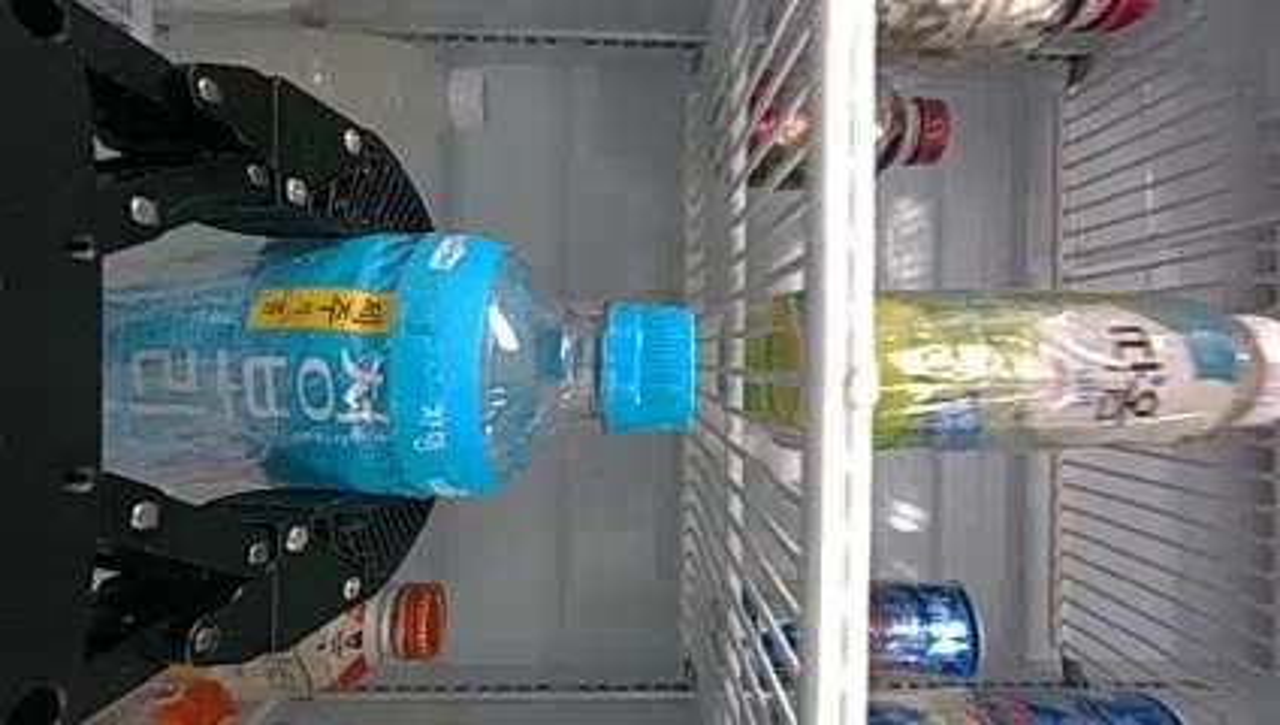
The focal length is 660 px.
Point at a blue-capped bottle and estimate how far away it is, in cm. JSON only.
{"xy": [366, 364], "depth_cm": 14.3}
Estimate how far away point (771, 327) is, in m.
0.22
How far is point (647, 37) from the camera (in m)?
0.46
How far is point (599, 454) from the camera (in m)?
0.50
